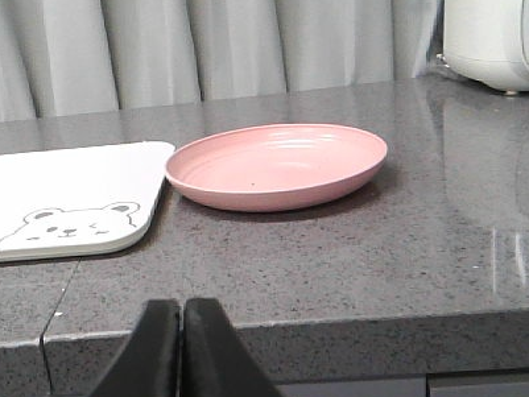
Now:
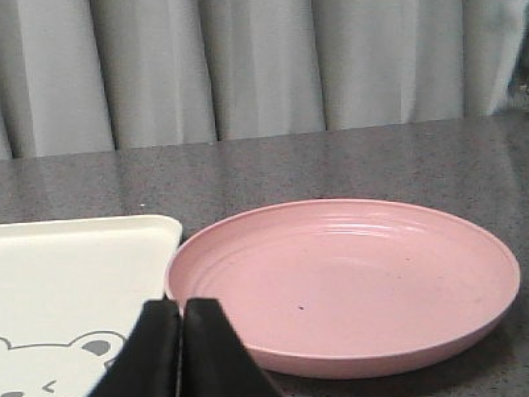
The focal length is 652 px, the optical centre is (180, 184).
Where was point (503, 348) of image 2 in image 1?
[373, 196]
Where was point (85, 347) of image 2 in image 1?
[113, 209]
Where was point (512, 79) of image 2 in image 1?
[429, 49]
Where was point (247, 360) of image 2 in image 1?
on the gripper
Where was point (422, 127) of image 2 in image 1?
[361, 87]
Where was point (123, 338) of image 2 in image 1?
[137, 203]
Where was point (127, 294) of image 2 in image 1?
[138, 184]
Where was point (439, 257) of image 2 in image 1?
[345, 154]
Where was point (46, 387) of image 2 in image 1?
[91, 226]
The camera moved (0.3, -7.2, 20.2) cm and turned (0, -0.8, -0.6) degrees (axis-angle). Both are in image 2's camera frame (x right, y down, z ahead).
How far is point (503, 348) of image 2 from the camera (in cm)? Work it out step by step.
Match in image 1: (373, 196)
Lens distortion: small
Corrected for the turn = (373, 196) rotated by (0, 0.8, 0.6) degrees = (383, 198)
Parallax in y = 198 - 348 = -150 px
Pixels from centre = 198 - 184 = 14 px
Depth = (focal length × move down - pixels from centre × move ahead) / parallax = (652 × (-7.2) - 14 × 20.2) / (-150) = (-4694.4 - 282.8) / (-150) = -4977.2 / (-150) = 33.2 cm
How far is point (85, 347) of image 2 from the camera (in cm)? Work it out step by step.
Match in image 1: (113, 209)
Lens distortion: small
Corrected for the turn = (113, 209) rotated by (0, 0.8, 0.6) degrees = (122, 208)
Parallax in y = 208 - 347 = -139 px
Pixels from centre = 208 - 184 = 24 px
Depth = (focal length × move down - pixels from centre × move ahead) / parallax = (652 × (-7.2) - 24 × 20.2) / (-139) = (-4694.4 - 484.8) / (-139) = -5179.2 / (-139) = 37.3 cm
